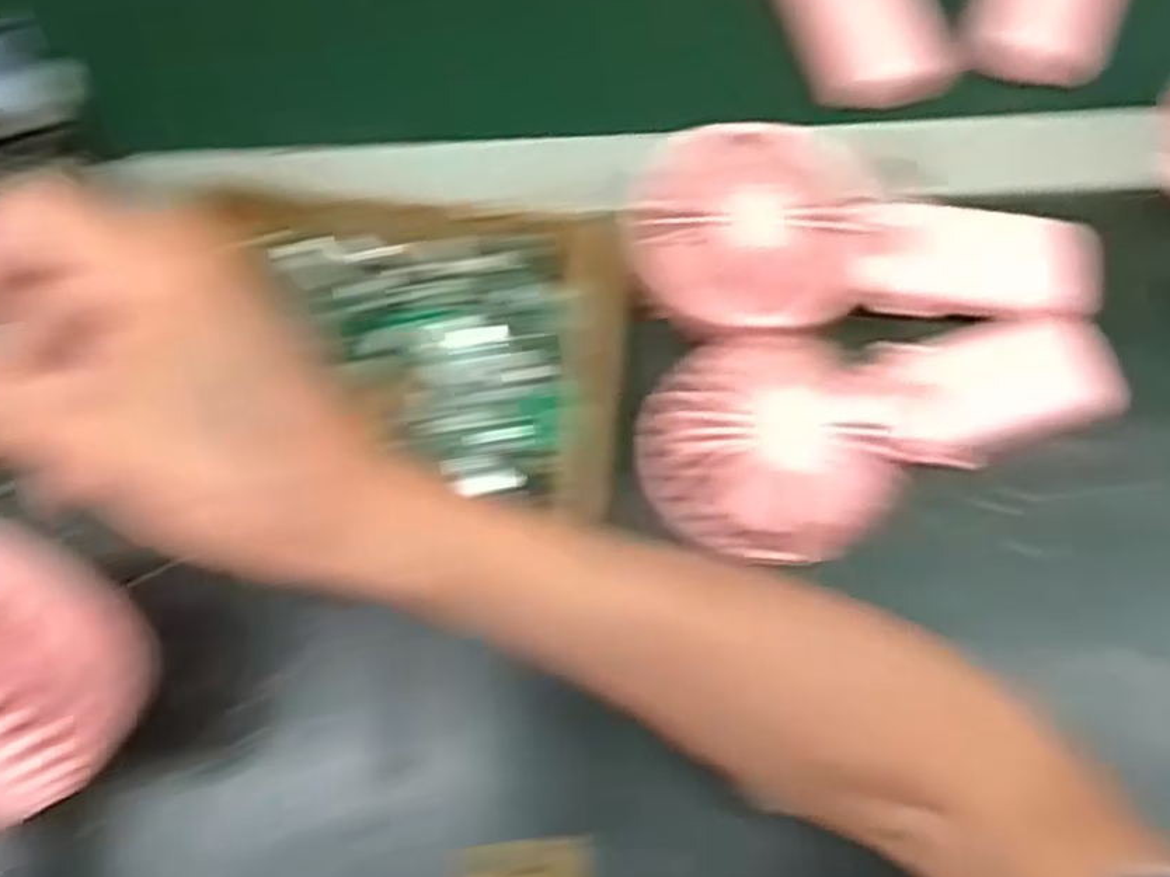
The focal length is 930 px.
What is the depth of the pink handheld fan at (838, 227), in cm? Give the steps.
Edge pixels: (628, 257), (1094, 236)
Actual size ≈ 20.1 cm
Size in the image = √((1094 − 628)² + (257 − 236)²) = 466 px
Distance from the camera = focal length × actual size ÷ size in the image = 930 × 20.1 ÷ 466 = 40.1 cm
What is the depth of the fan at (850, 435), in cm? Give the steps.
Edge pixels: (635, 438), (1126, 409)
Actual size ≈ 20.0 cm
Size in the image = √((1126 − 635)² + (438 − 409)²) = 492 px
Distance from the camera = focal length × actual size ÷ size in the image = 930 × 20.0 ÷ 492 = 37.8 cm
